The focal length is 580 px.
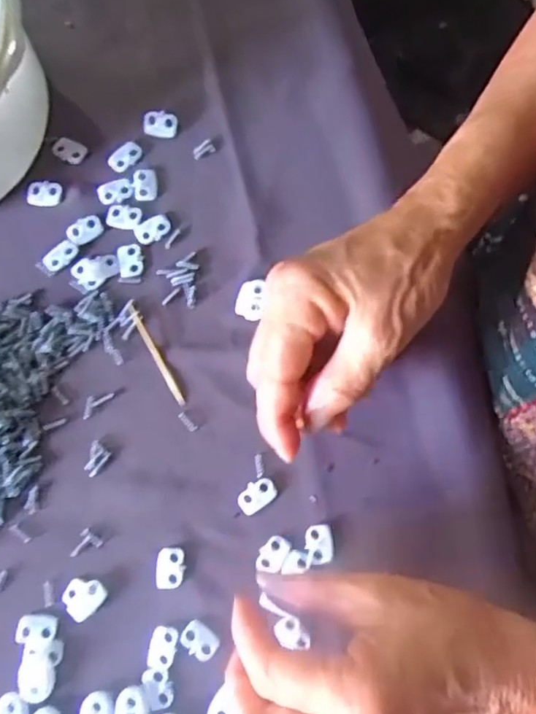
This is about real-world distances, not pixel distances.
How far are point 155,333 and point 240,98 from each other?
15.3 cm

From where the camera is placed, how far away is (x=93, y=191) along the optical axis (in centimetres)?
33.5

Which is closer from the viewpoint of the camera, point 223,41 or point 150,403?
point 150,403

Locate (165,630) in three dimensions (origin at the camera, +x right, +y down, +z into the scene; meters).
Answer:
(-0.051, 0.136, 0.284)

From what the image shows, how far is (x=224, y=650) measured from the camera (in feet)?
0.93

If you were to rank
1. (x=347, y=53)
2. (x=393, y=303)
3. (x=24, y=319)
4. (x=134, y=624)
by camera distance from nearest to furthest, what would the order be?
(x=393, y=303)
(x=134, y=624)
(x=24, y=319)
(x=347, y=53)

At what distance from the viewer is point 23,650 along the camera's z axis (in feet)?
0.92

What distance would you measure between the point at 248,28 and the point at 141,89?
0.266ft

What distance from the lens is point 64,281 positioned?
0.32 metres

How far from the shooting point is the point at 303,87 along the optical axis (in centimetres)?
35.2

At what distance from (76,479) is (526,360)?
23.7cm

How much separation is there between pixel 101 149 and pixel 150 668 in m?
0.28

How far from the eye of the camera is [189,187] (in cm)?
33.6

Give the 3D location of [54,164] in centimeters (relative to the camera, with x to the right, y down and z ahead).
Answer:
(-12.5, -11.2, 34.0)

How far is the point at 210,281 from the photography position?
1.065 feet

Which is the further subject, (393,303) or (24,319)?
(24,319)

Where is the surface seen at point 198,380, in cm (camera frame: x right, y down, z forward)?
(-3.8, 1.3, 31.1)

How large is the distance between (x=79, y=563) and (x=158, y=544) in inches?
1.61

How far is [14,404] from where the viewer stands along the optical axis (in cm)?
30.4

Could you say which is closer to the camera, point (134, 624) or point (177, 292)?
point (134, 624)

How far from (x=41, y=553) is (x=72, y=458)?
0.164 ft

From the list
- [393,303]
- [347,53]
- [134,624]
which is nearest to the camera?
[393,303]

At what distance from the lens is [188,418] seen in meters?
0.31
